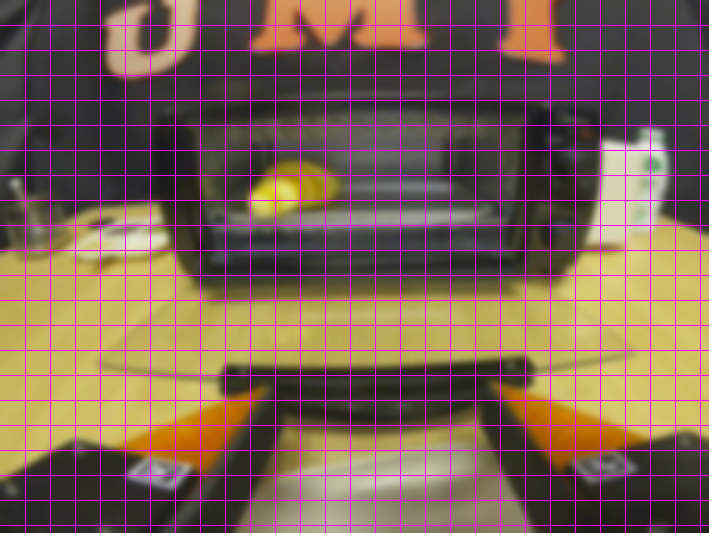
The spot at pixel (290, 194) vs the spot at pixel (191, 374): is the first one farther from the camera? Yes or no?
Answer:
Yes.
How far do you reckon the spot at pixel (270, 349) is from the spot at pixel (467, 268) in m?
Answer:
0.176
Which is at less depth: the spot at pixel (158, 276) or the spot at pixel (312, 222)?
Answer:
spot at pixel (312, 222)
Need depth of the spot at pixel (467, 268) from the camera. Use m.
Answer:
0.317
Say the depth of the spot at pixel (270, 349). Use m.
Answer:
0.258
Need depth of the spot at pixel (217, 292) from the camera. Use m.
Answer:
0.343
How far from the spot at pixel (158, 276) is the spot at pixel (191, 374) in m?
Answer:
0.197
